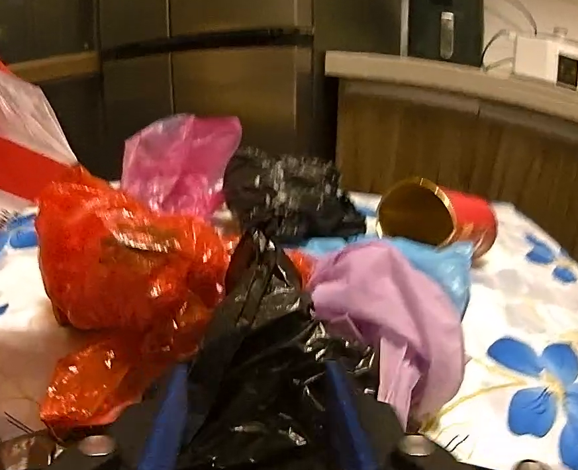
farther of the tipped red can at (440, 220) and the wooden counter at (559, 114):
The wooden counter.
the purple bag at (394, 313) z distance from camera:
14 cm.
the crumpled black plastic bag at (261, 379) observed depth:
12 cm.
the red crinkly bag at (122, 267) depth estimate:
14 cm.
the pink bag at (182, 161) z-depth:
30 cm.
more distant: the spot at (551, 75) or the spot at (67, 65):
The spot at (67, 65).
